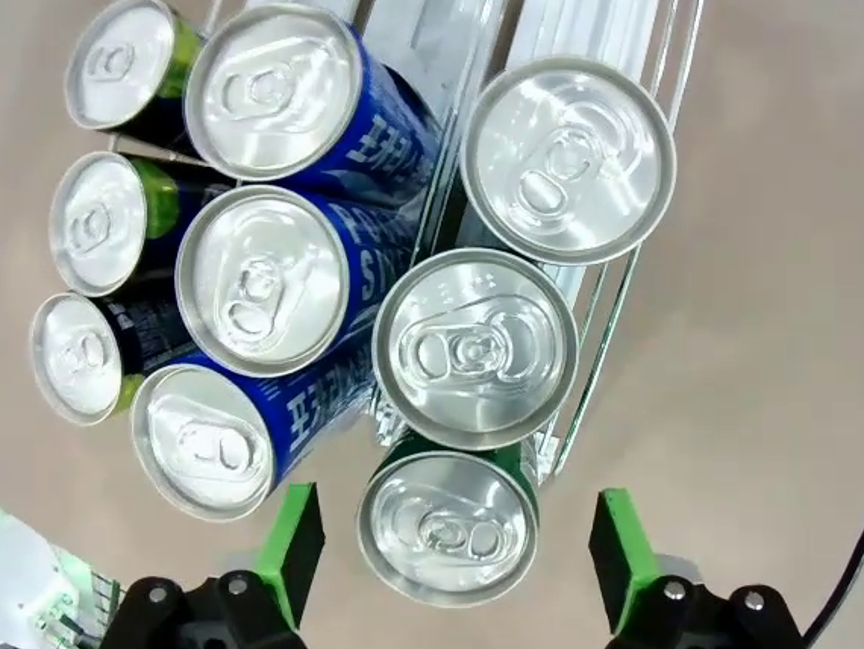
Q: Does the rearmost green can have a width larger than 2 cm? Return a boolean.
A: true
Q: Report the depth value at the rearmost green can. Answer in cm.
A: 15.0 cm
